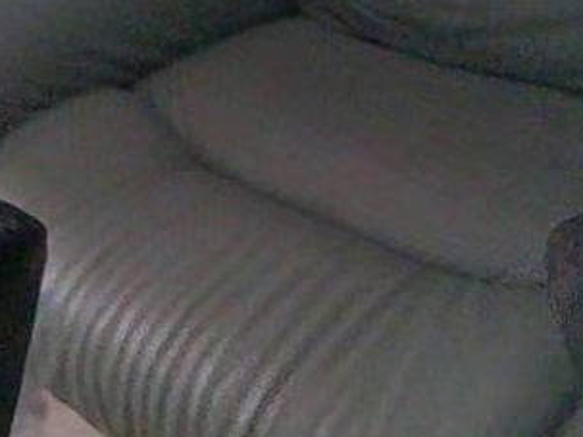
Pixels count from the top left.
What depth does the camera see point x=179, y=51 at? 35.3in
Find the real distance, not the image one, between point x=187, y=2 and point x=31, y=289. 32.9in
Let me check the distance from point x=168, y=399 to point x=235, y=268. 4.3in
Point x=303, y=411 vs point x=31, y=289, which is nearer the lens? point x=31, y=289
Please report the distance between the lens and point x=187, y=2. 35.0in
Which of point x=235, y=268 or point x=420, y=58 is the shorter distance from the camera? point x=235, y=268
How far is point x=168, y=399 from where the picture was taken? 22.3in
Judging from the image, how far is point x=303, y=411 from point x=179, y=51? 20.5in
